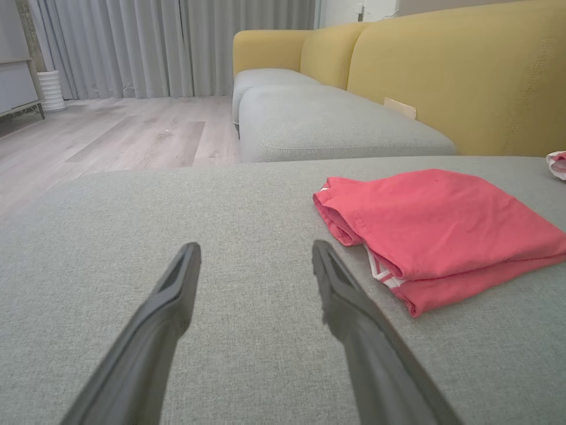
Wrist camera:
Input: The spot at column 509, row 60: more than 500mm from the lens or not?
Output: Yes
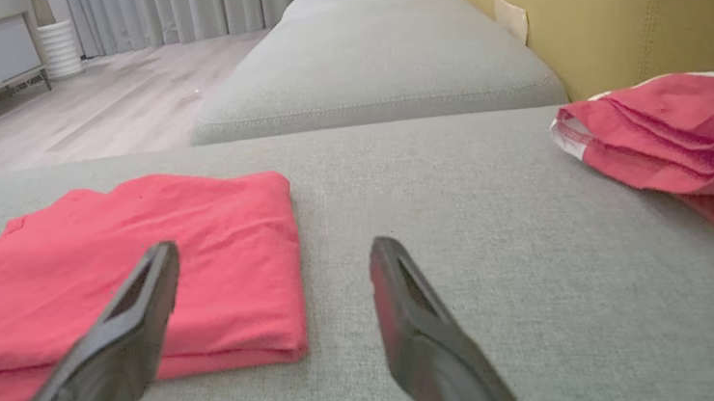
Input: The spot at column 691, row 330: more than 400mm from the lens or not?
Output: No
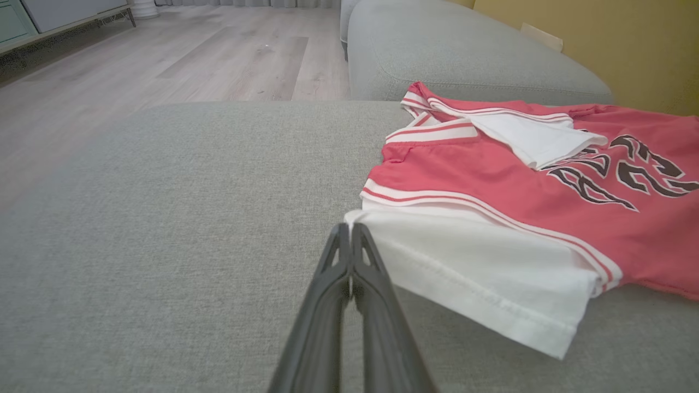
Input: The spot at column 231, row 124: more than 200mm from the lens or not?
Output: Yes
